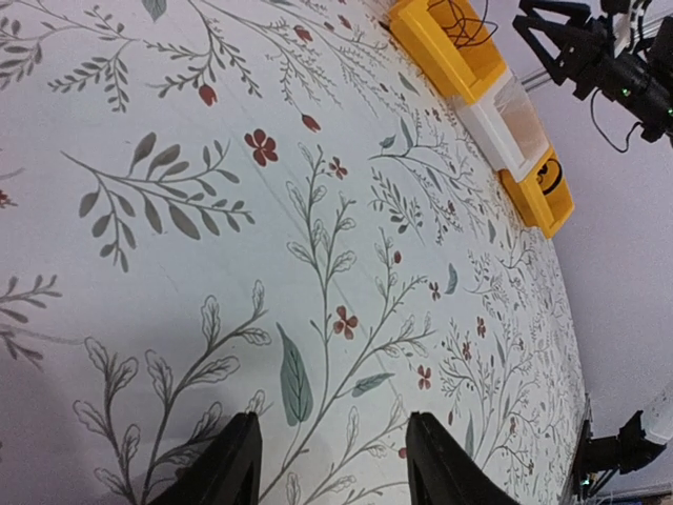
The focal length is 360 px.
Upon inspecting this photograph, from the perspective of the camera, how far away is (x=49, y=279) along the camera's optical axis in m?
0.071

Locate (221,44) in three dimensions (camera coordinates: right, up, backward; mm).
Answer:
(-51, 92, -140)

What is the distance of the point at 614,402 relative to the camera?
22.69 inches

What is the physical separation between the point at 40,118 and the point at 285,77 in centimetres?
11.9

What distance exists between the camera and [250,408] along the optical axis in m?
0.102

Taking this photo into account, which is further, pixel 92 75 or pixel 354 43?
pixel 354 43

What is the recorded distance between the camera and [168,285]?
0.096 meters

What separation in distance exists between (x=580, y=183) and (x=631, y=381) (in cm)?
45.6

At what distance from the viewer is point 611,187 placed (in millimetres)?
606

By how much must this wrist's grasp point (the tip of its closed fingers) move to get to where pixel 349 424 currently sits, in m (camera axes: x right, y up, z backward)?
(0.006, -0.017, -0.034)

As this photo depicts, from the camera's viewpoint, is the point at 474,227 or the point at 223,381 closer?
the point at 223,381

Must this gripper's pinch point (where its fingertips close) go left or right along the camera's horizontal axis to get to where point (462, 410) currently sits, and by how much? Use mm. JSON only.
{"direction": "right", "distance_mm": 78}

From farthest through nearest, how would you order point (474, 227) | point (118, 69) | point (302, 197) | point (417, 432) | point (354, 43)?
point (474, 227) → point (354, 43) → point (302, 197) → point (118, 69) → point (417, 432)

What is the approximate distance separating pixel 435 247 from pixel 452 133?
172 mm

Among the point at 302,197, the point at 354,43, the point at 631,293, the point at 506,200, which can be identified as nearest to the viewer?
the point at 302,197

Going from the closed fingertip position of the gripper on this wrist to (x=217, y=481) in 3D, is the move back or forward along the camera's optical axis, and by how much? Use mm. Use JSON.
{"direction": "back", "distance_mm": 34}

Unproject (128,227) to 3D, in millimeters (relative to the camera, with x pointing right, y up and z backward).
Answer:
(-59, 6, -92)

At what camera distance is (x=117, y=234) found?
89 mm

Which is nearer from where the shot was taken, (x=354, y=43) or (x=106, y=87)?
(x=106, y=87)

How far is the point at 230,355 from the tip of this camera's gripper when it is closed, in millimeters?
38

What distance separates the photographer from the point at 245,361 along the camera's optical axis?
107mm

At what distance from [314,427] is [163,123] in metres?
0.119

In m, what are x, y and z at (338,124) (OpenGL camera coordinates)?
(0.003, 0.067, -0.187)

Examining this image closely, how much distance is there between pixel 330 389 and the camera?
128 mm

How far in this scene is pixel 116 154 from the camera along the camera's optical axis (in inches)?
3.71

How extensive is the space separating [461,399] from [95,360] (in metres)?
0.194

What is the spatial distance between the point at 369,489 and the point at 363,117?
0.652 ft
